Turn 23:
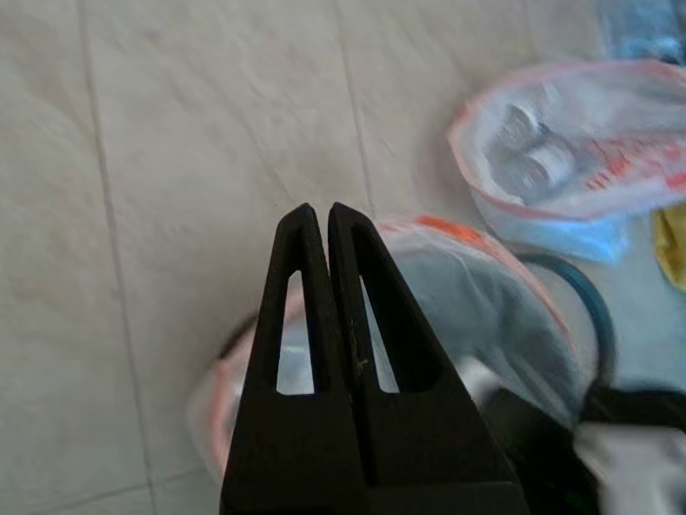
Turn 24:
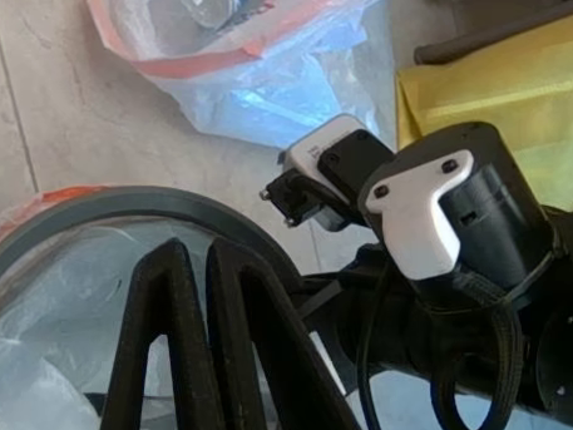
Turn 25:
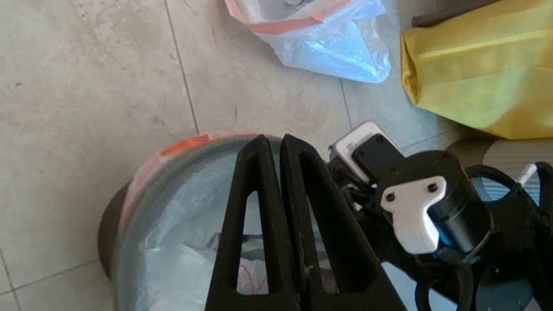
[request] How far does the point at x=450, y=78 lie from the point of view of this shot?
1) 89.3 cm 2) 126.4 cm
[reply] 1) 89.3 cm
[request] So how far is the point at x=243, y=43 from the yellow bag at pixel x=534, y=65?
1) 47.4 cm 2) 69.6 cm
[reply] 1) 47.4 cm
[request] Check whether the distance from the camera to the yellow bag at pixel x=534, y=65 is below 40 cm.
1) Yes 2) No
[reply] 2) No
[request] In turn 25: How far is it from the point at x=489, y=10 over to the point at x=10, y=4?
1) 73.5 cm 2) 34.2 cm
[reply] 1) 73.5 cm
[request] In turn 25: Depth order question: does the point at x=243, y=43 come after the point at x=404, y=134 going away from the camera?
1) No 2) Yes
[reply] 1) No
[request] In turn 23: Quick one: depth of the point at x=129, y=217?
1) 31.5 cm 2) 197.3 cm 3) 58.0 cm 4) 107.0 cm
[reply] 3) 58.0 cm
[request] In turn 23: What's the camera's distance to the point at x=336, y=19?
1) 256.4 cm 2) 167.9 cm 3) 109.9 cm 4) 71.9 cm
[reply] 4) 71.9 cm
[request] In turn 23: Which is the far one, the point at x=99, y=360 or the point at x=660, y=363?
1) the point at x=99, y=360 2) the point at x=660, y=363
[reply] 2) the point at x=660, y=363
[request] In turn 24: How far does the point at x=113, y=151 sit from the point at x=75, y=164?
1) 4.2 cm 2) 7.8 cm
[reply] 1) 4.2 cm
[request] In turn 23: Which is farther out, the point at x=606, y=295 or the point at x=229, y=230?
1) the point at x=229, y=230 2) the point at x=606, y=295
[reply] 2) the point at x=606, y=295
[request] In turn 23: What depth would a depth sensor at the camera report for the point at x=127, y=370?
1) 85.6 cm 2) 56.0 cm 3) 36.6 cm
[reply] 2) 56.0 cm
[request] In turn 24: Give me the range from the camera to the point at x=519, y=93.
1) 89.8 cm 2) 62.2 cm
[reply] 1) 89.8 cm
